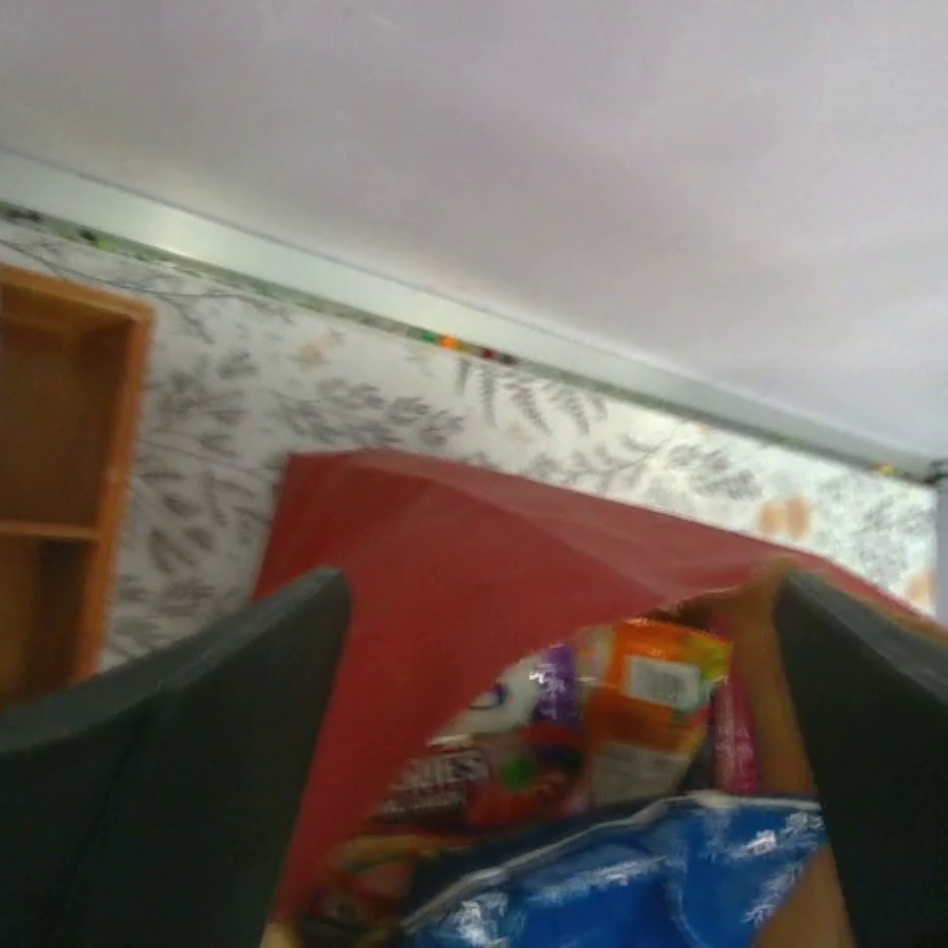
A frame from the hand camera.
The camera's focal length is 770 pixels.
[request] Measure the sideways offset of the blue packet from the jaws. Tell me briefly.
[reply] Should be 1.7 in right.
